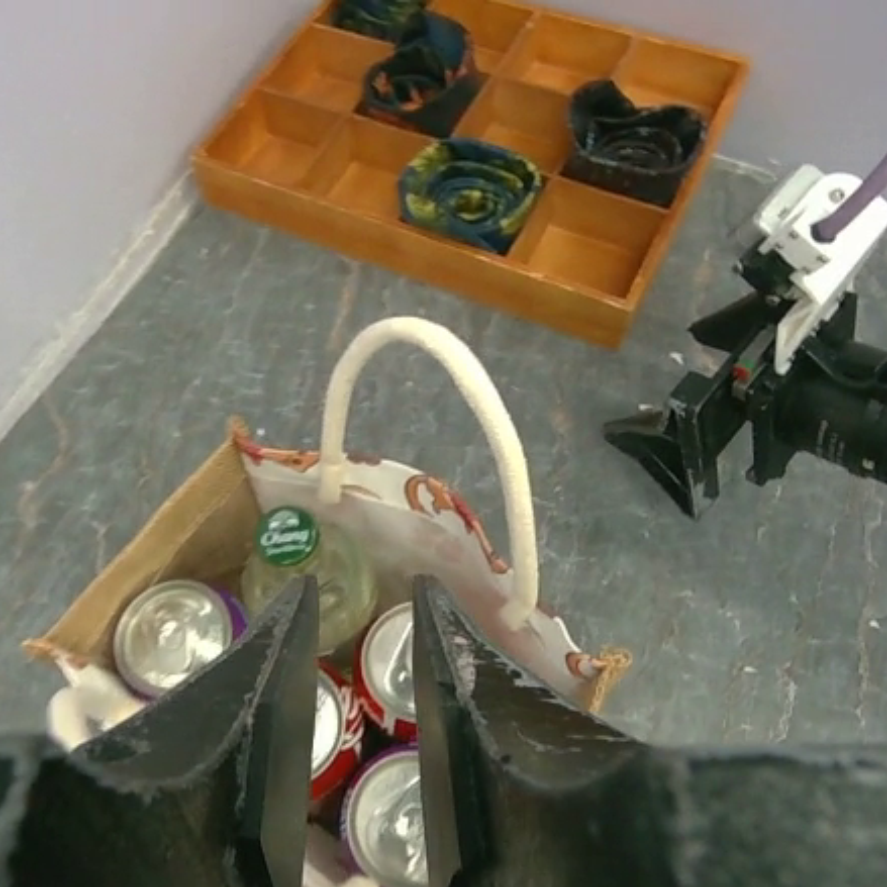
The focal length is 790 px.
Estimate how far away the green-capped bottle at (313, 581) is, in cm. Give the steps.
True span ≈ 5.8 cm
Edges: (254, 549), (373, 615)
Apparent span = √((373 − 254)² + (615 − 549)²) = 136 px
Distance from the camera = focal length × true span / apparent span = 790 × 5.8 / 136 = 33.7 cm
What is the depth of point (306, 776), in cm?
11.6
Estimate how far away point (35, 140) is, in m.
0.487
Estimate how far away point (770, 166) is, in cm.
61.2
